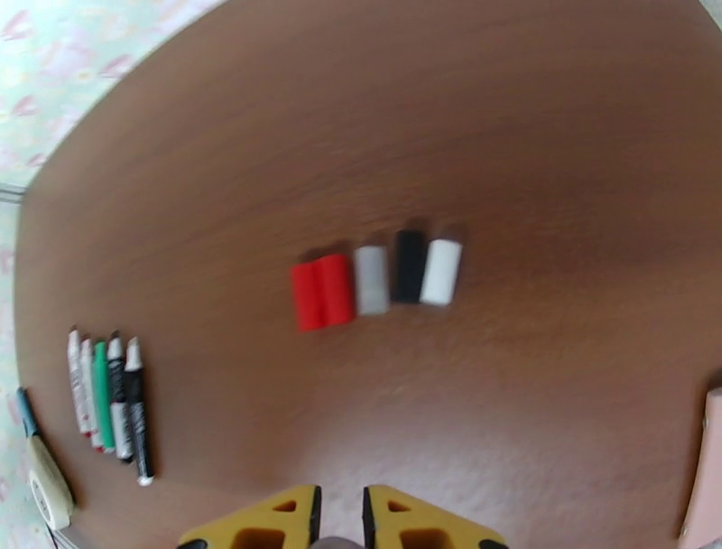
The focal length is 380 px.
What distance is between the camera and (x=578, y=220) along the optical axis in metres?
0.172

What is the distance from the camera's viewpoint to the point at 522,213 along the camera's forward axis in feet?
0.606

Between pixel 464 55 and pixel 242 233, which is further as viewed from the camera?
pixel 242 233

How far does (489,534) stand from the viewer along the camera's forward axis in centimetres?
6.2

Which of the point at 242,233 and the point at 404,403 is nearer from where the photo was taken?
the point at 404,403

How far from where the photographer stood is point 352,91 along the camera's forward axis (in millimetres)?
225

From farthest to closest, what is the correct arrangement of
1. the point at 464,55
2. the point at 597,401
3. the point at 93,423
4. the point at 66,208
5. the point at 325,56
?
the point at 66,208 → the point at 93,423 → the point at 325,56 → the point at 464,55 → the point at 597,401

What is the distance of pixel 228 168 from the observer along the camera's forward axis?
0.264 metres

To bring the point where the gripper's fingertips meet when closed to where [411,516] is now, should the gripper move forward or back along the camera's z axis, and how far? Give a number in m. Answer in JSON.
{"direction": "back", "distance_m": 0.019}

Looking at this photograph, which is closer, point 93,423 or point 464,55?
point 464,55

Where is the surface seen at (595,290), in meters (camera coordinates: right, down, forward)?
(0.128, -0.006, 0.168)

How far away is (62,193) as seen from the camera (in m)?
0.409

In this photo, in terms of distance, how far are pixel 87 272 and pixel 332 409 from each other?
33.3cm

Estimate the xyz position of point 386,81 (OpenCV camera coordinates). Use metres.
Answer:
(0.023, -0.143, 0.216)

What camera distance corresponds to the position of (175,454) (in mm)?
285

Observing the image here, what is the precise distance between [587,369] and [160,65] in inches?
19.02

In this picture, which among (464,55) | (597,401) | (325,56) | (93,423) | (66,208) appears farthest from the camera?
(66,208)

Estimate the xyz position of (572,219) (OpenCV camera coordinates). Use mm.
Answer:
(118, -44, 173)

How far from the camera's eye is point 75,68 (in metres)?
0.332

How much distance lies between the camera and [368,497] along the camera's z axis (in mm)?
80

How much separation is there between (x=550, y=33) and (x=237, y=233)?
0.262 meters

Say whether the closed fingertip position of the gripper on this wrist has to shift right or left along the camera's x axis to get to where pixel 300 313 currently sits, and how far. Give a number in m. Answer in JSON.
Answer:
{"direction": "left", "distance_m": 0.031}

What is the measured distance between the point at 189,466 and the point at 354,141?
28.1cm

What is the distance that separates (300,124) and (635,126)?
221mm

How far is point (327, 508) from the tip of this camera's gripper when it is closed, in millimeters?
164

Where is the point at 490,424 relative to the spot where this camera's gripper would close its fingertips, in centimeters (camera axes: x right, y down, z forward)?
(7.3, 1.8, 9.9)

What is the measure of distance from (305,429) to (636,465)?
0.689 feet
